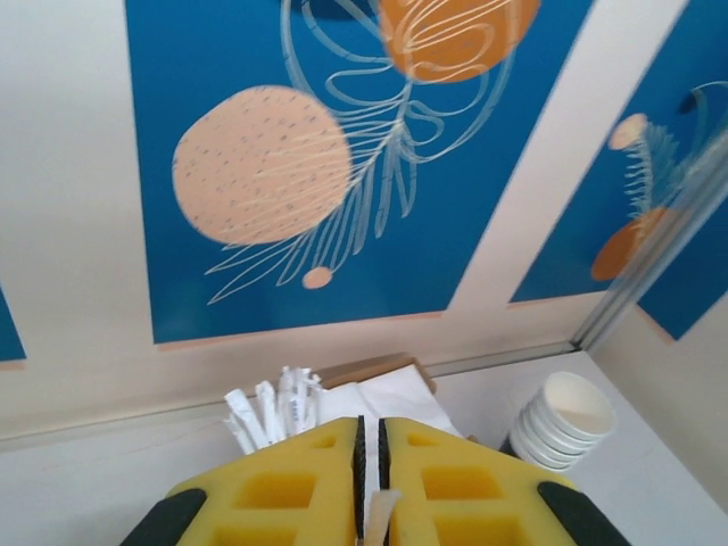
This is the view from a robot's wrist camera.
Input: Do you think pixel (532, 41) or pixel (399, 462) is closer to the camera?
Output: Pixel (399, 462)
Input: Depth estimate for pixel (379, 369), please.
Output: 68 centimeters
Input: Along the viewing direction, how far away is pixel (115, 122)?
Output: 35 centimeters
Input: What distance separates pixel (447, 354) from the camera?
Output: 79 centimeters
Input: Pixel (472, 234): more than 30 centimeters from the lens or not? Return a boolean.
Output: True
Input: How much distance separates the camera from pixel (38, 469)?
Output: 51 centimeters
